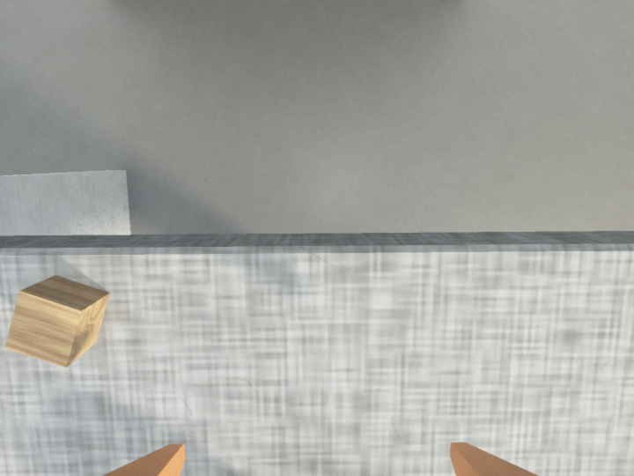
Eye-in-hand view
Question: The block @ (56, 320): how far in front of the fingers, along the direction the hand points?
Answer: about 0.9 centimeters

Question: left or right for the block @ (56, 320)
Answer: left

Question: Align with the surface at (632, 348): left or right?
Answer: right

Question: to reach the surface at (549, 473) do the jaws go right? (yes/no)
Answer: yes

Question: how far in front of the tool tip is the surface at (469, 260), along the approach
Answer: about 2.7 centimeters

Question: Please tell me if, in the camera image, the end effector must shift up or down to be aimed at the block @ (56, 320).
Answer: up

Question: State the lateral offset of the surface at (469, 260) with respect to the gripper tips.
Answer: 4.9 centimeters to the right

Question: if the hand moves 5.1 centimeters straight ahead, does it still fall short of the surface at (549, 473)
(yes/no)
Answer: no

